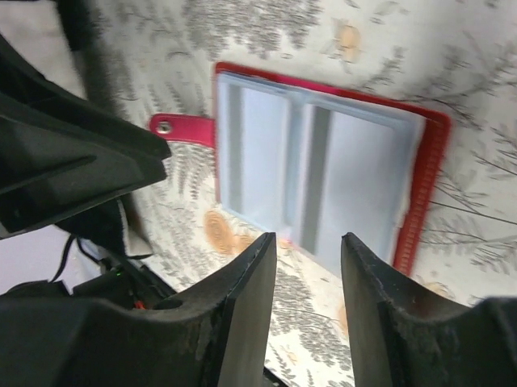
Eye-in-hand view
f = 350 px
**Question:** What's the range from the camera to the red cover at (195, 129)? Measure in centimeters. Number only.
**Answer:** 25.3

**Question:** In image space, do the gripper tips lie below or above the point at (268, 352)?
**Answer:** above

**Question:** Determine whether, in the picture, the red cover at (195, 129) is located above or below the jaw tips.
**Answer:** above

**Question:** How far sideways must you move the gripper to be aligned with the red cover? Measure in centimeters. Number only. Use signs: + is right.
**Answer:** -8.2

